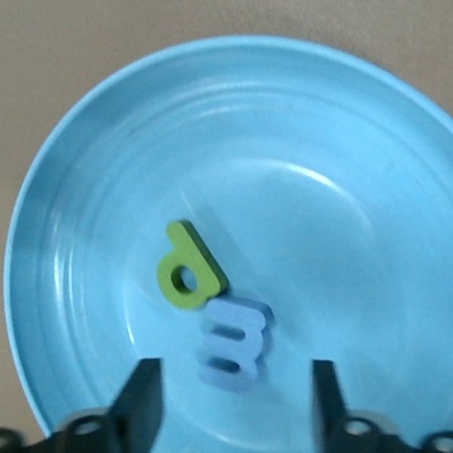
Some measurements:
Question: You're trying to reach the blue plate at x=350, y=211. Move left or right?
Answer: Right.

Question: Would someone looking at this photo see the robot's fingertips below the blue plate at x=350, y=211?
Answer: Yes.

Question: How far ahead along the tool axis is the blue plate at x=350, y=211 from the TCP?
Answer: 0.017 m.

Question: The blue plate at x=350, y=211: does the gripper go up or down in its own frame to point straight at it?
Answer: Up.

